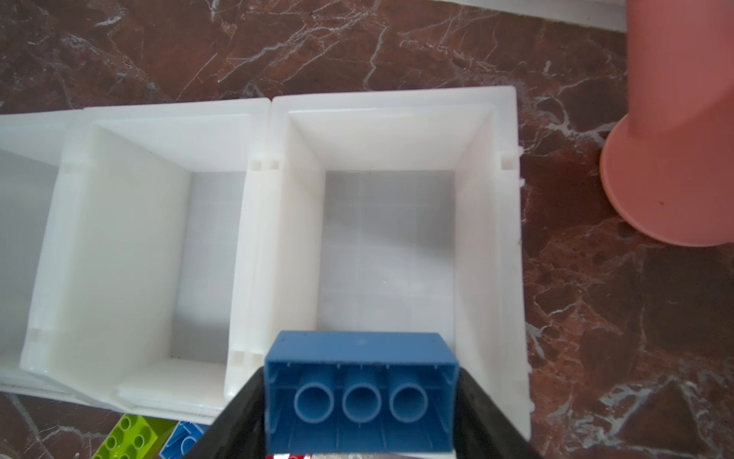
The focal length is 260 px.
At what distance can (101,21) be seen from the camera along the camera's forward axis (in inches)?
10.76

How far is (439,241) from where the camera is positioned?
188 millimetres

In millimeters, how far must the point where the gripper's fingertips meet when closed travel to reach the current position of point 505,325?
65

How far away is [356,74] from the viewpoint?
0.220 metres

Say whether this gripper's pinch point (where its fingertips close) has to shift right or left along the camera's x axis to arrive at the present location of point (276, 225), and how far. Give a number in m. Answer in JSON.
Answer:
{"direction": "left", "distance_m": 0.038}

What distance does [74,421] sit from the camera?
217 mm

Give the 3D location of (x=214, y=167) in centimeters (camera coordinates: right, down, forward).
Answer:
(-11.7, -4.9, 21.3)

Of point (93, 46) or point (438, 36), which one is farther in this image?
point (93, 46)

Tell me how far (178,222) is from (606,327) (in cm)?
32.0

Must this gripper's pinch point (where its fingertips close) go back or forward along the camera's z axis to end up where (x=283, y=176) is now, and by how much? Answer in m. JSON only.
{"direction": "forward", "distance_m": 0.036}

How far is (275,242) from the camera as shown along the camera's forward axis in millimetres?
126

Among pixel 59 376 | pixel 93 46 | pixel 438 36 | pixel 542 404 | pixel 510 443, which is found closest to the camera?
pixel 510 443

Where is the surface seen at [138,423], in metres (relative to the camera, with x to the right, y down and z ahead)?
(-0.158, 0.130, 0.187)

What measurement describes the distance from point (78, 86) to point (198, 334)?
0.276m

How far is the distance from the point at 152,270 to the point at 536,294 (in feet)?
0.904

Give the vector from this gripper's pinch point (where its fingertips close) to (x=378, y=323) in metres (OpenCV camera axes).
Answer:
(0.016, 0.011, 0.092)

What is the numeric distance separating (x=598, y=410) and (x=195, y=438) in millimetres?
265

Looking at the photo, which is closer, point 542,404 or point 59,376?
point 59,376

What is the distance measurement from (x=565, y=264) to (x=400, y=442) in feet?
0.544

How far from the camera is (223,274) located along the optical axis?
210mm

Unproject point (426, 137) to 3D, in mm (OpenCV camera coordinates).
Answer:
(40, -51, 149)

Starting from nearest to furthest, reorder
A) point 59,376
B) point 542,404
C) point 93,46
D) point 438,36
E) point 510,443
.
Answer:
1. point 510,443
2. point 59,376
3. point 542,404
4. point 438,36
5. point 93,46

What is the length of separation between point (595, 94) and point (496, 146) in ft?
0.470

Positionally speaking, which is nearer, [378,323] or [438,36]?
[378,323]

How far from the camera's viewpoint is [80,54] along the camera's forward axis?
0.892 ft

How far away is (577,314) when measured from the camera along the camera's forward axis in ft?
0.565

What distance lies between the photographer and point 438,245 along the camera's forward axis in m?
0.187
